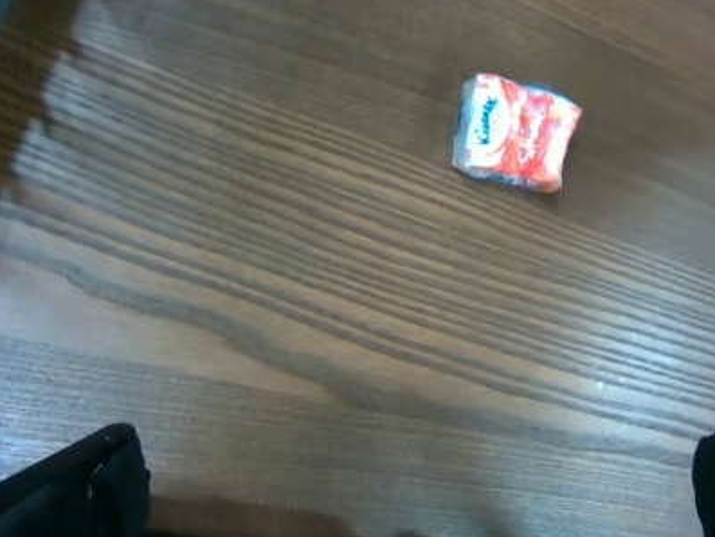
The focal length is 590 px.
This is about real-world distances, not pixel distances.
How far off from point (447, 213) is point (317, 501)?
18.1 cm

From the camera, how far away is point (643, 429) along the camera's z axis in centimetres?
38.0

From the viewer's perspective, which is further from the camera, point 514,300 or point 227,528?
point 514,300

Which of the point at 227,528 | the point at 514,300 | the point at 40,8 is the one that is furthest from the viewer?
the point at 514,300

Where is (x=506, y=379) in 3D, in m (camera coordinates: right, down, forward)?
(0.094, 0.069, 0.359)

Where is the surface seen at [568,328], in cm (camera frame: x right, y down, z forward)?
(13.7, 3.9, 36.6)

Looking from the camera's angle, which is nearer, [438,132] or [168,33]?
[168,33]

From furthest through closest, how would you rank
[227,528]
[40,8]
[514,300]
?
1. [514,300]
2. [227,528]
3. [40,8]

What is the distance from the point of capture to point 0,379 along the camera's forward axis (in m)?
0.306

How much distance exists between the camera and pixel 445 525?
355 mm

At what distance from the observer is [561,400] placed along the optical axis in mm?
367

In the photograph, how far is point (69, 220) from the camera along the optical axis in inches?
12.17

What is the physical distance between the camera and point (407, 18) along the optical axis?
1.113 feet

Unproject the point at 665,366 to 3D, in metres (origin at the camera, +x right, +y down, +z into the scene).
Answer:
(0.213, 0.068, 0.382)

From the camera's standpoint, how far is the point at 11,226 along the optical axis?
0.998ft

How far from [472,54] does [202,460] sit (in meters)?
0.279

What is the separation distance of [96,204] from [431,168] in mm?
180

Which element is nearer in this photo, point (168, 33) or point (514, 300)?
point (168, 33)

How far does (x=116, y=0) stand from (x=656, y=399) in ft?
1.328

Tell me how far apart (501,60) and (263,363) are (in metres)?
0.230

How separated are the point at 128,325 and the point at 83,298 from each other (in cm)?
2.5

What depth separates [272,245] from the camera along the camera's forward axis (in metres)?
0.329

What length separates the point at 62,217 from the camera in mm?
308
